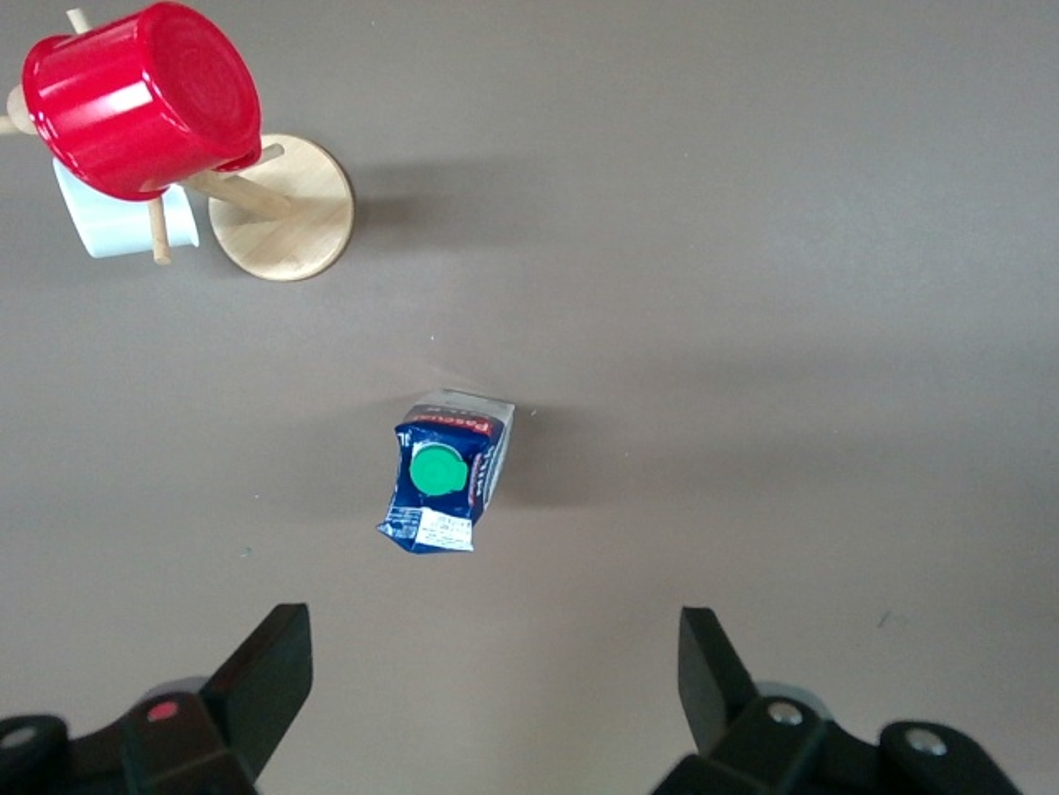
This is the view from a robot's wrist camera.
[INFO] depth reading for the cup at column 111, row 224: 40 cm
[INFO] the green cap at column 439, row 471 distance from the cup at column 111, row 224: 26 cm
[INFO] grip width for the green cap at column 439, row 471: 4 cm
